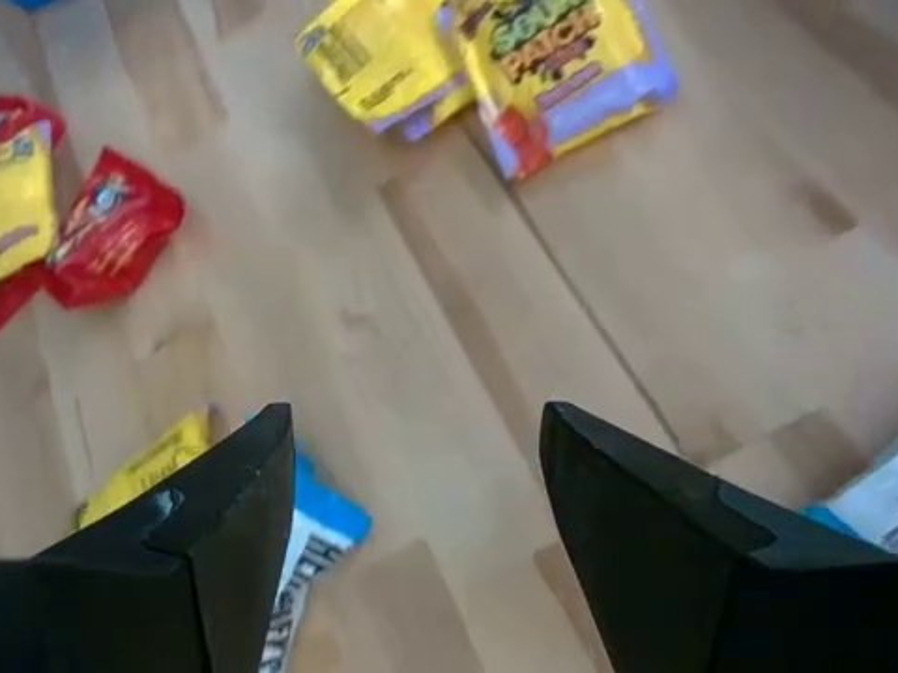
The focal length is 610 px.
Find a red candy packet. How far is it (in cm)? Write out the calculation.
Pixel: (128, 212)
Opposite edges: (71, 307), (150, 173)
Size in pixels = √((150 − 71)² + (307 − 173)²) = 156 px
Physical size ≈ 7.3 cm
Depth = focal length × physical size ÷ size in pixels = 610 × 7.3 ÷ 156 = 28.5 cm
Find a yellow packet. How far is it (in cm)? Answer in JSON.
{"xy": [2, 227], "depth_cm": 28.5}
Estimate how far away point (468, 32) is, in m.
0.242
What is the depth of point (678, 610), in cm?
7.0
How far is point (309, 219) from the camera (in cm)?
26.5
